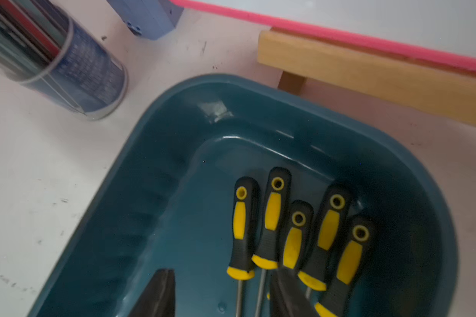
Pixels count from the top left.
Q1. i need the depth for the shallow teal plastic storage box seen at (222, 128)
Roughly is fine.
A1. 206 mm.

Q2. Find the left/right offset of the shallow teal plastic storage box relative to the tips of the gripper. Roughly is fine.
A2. Something like 7 mm to the left.

